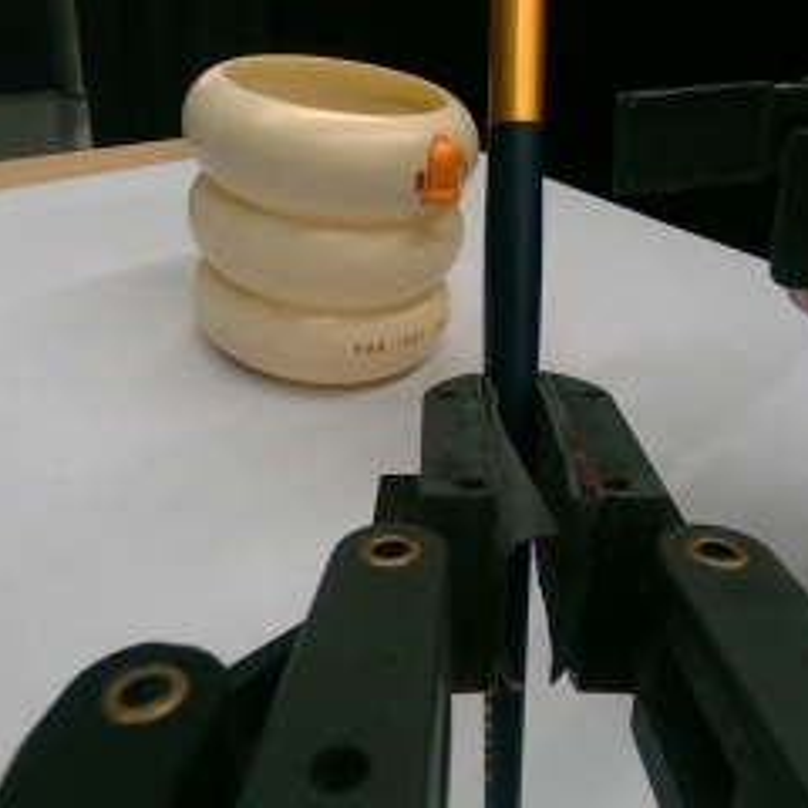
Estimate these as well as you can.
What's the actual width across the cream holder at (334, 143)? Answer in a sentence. To fit around the cream holder at (334, 143), the fingers should spread 9.6cm.
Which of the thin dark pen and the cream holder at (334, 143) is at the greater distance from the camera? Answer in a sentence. Measured from the camera, the farther of the thin dark pen and the cream holder at (334, 143) is the cream holder.
